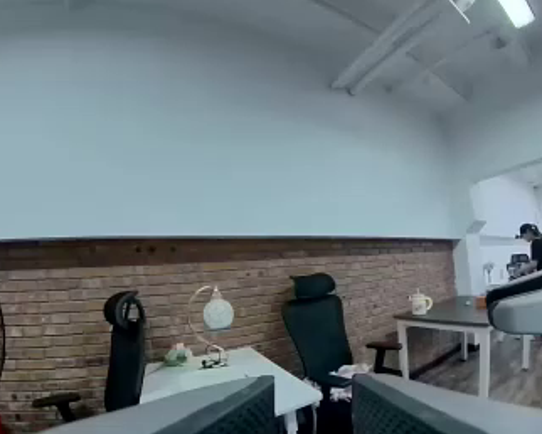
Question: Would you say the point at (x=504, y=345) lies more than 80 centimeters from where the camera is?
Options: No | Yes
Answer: Yes

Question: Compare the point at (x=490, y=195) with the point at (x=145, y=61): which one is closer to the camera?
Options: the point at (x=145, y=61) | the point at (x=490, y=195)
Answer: the point at (x=145, y=61)

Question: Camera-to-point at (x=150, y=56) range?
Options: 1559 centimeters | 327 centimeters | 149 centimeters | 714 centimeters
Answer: 149 centimeters

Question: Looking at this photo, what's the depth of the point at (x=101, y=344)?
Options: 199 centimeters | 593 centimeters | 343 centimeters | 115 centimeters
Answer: 115 centimeters

